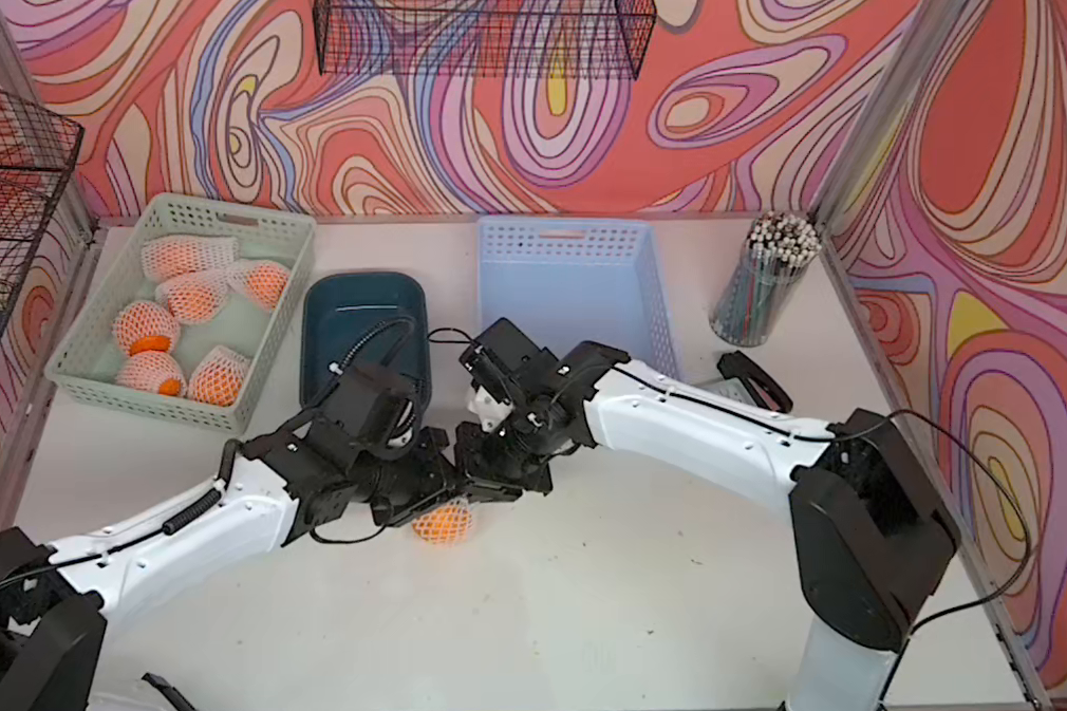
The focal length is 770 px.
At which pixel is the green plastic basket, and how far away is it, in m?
(86, 355), 1.025 m
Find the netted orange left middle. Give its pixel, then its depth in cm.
(142, 318), 101.0 cm
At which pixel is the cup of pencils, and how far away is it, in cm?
(779, 247), 94.0 cm
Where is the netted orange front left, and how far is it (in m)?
(154, 372), 0.956 m
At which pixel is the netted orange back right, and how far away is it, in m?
(262, 281), 1.071 m
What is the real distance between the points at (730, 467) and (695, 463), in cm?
3.0
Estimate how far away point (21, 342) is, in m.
1.08
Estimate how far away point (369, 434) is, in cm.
66.9
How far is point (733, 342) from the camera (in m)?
1.07
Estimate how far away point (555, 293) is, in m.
1.14
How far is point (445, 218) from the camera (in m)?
1.26
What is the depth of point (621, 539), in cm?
89.5
